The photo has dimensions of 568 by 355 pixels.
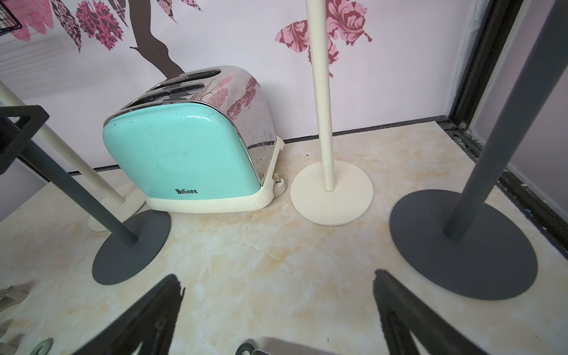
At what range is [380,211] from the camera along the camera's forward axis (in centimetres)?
30.2

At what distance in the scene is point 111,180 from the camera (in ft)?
1.816

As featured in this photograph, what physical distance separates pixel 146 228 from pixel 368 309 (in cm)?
39.4

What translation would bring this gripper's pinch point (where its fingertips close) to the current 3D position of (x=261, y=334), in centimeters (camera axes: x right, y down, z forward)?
(-1.8, 12.5, 13.3)

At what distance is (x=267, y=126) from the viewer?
38.5 cm

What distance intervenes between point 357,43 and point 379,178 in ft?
0.842

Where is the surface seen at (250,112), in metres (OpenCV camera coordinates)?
(-0.043, -0.088, 0.321)

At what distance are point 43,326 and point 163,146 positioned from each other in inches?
12.24

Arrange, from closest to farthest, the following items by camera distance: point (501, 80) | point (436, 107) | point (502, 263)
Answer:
point (502, 263) → point (501, 80) → point (436, 107)

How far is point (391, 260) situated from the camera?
25.1 centimetres

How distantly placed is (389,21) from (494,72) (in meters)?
0.208

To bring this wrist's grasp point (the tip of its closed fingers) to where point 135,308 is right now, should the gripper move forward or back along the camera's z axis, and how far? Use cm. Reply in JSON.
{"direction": "back", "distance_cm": 2.2}

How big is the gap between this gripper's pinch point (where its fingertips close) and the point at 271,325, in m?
0.181

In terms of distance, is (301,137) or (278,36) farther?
(301,137)

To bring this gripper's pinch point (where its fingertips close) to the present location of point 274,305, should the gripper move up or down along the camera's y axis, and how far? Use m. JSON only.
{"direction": "down", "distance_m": 0.105}

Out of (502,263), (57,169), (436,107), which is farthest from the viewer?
(436,107)

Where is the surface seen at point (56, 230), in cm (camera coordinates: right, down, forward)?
(-50.2, 12.8, 45.3)

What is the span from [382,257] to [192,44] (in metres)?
0.503

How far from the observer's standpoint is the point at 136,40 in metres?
0.427

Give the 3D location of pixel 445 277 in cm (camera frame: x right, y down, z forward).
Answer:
(19.0, 11.2, 22.3)

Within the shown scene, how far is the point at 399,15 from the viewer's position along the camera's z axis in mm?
368

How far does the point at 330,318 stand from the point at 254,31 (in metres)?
0.464

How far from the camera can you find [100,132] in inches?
22.64

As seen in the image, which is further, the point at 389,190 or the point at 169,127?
the point at 389,190

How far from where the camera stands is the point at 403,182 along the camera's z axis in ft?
1.074

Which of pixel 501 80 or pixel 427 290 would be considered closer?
pixel 427 290

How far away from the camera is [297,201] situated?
1.138ft
